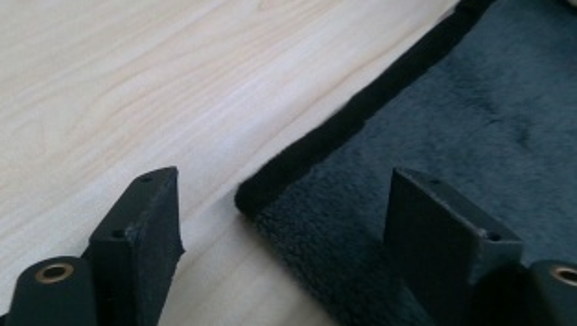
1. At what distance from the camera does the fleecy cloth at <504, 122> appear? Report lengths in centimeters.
15.0 centimeters
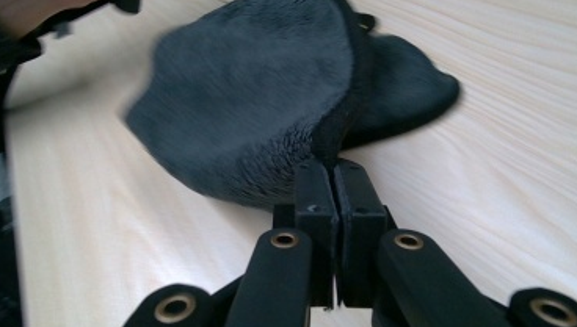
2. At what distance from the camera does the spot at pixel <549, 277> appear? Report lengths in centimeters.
15.0 centimeters
